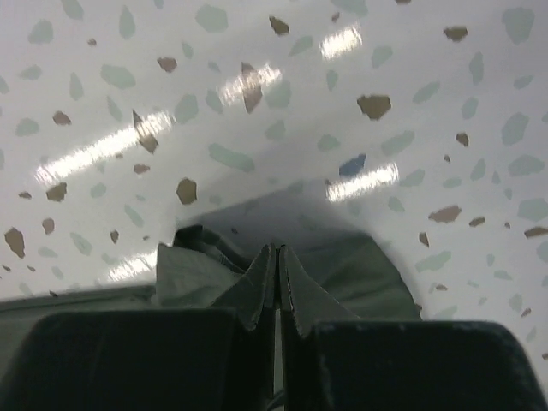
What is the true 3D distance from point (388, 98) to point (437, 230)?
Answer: 3.8 inches.
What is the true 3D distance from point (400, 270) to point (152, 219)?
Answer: 7.1 inches.
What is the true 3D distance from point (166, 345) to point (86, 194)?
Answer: 9.2 inches.
